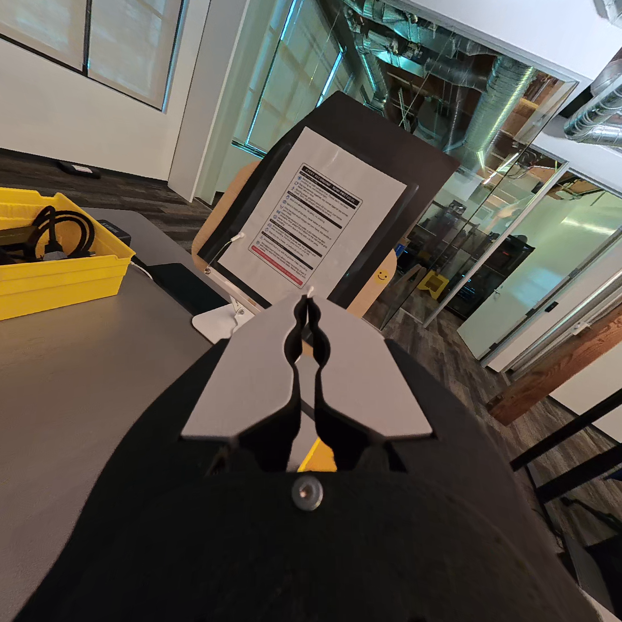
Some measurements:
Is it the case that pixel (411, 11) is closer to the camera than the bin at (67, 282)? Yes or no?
No.
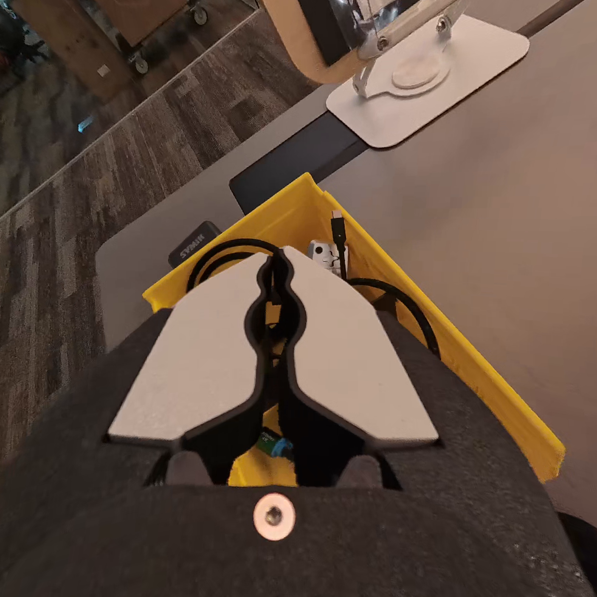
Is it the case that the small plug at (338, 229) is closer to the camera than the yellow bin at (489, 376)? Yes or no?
No.
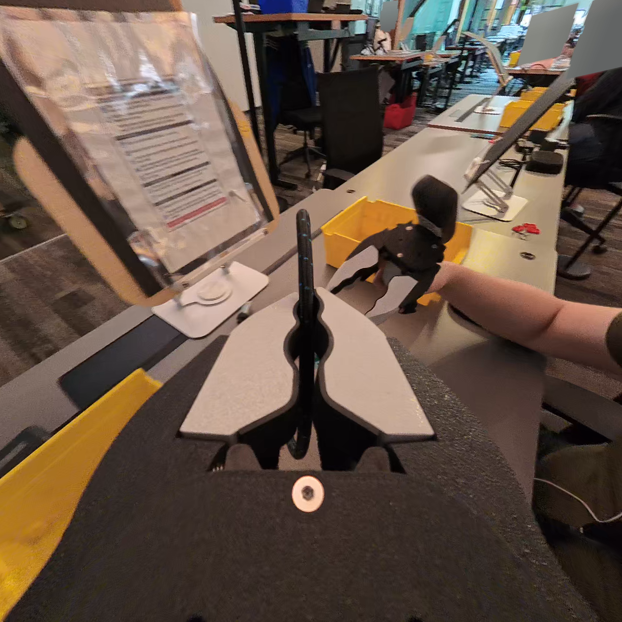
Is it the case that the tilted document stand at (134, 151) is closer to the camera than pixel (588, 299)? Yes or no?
Yes.
